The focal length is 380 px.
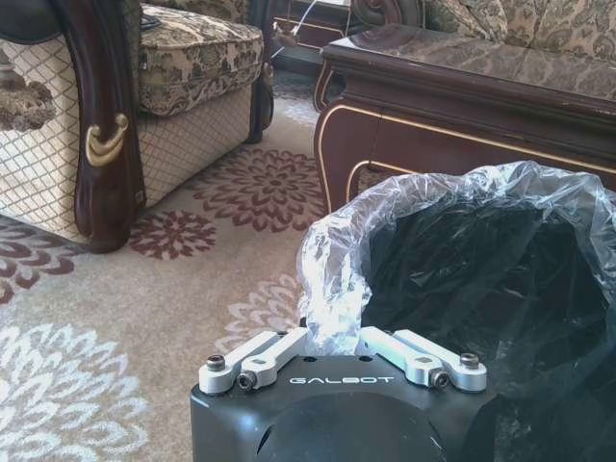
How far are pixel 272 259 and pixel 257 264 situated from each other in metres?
0.045

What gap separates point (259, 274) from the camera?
2.949 ft

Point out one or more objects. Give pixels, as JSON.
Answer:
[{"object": "crinkly clear liner bag", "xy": [332, 279]}]

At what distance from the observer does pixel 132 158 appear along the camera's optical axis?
839mm

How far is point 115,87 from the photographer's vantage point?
720 mm

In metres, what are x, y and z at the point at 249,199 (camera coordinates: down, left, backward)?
(-0.115, 0.185, -1.168)

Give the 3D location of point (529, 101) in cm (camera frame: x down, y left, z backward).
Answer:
(-21.1, -34.1, -58.3)

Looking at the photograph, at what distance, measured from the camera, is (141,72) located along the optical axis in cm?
77.9

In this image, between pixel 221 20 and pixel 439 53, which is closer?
pixel 439 53

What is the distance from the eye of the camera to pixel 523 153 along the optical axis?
24.95 inches

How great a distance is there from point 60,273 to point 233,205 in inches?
18.90

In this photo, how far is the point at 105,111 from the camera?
0.715 meters

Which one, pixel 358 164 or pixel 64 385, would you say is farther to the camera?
pixel 358 164

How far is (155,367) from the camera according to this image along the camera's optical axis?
0.661 metres

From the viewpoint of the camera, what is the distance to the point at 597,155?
1.977 ft

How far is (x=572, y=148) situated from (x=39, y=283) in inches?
40.14

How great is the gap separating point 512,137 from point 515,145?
0.053 feet

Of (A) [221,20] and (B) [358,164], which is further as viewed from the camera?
(A) [221,20]
